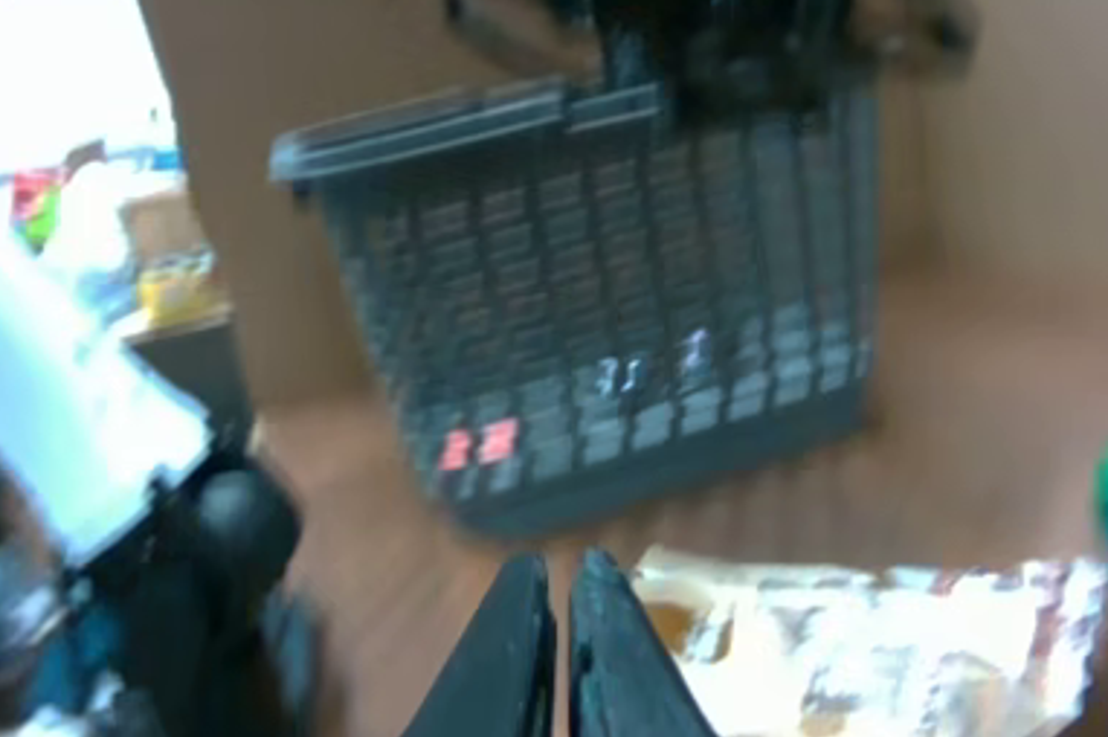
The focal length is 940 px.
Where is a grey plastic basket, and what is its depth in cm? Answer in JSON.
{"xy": [607, 262], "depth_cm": 59.2}
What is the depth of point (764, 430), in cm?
66.2
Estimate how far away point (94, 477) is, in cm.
37.1
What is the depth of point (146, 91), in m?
2.131
